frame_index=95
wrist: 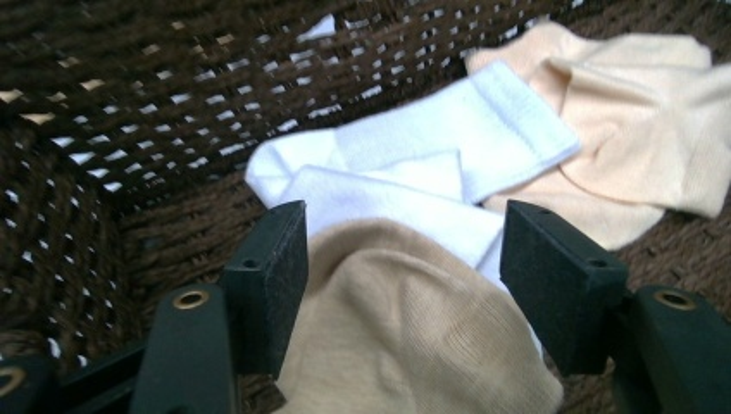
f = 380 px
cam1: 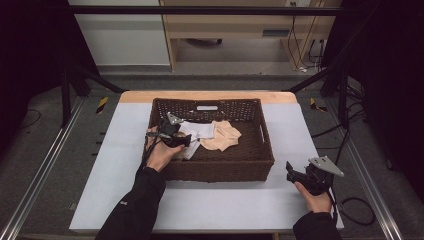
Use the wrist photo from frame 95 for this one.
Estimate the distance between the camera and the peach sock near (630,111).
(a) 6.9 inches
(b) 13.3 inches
(a) 6.9 inches
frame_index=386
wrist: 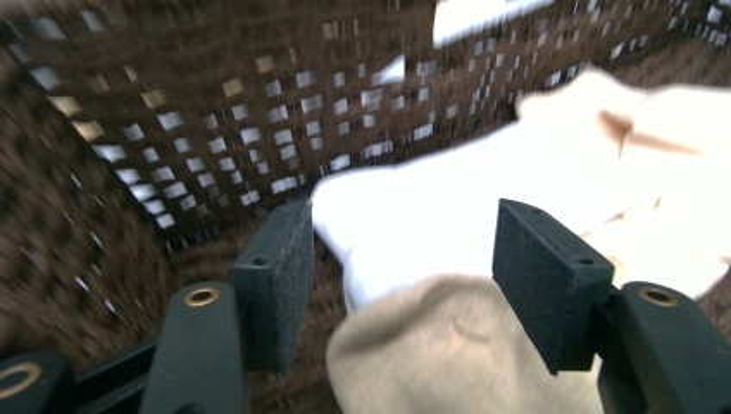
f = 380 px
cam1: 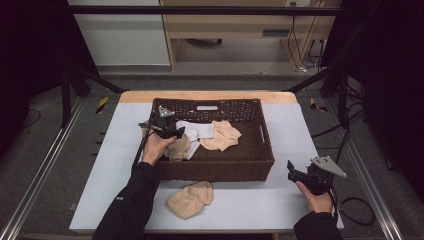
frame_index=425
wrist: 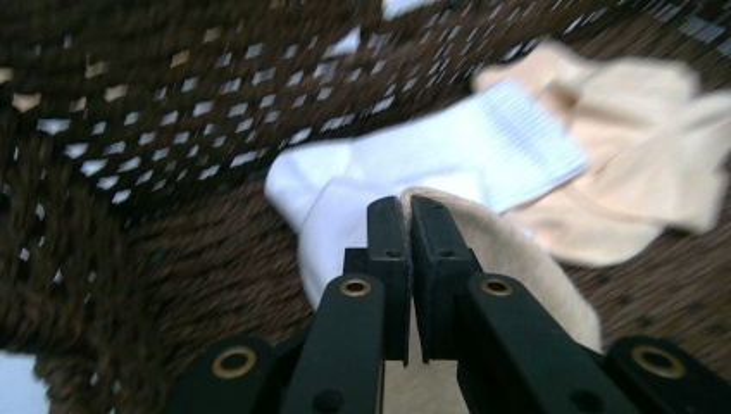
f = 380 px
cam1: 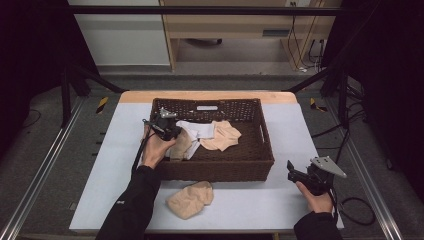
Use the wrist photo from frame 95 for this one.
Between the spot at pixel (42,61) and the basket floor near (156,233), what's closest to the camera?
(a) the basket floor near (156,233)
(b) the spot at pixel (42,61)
(b) the spot at pixel (42,61)
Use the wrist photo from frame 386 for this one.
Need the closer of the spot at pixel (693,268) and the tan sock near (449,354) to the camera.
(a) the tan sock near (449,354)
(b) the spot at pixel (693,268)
(a) the tan sock near (449,354)
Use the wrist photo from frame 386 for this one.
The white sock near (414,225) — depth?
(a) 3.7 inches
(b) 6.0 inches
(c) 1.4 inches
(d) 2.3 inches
(b) 6.0 inches
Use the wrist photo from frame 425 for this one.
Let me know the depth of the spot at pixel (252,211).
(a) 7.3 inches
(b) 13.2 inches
(a) 7.3 inches
